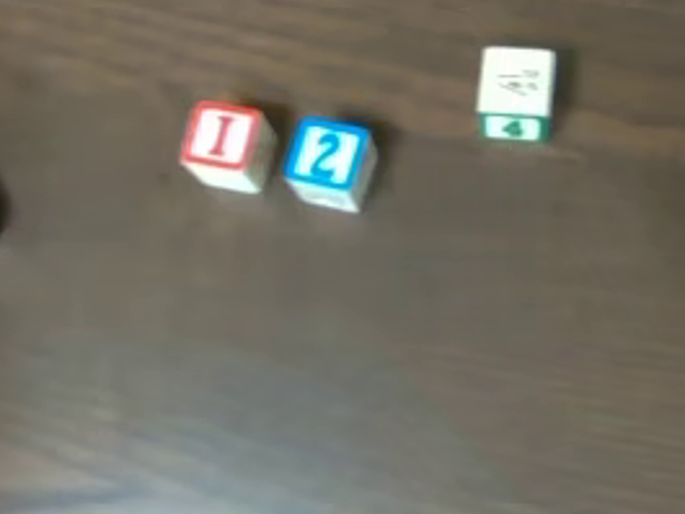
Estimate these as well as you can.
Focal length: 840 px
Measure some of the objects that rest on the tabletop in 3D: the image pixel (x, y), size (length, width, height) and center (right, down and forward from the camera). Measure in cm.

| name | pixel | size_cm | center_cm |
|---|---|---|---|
| blue number block | [329, 164] | [3.4, 3.3, 3.1] | [-0.4, -3.8, 37.6] |
| red number block | [233, 148] | [3.4, 3.3, 3.1] | [-4.9, -4.7, 38.7] |

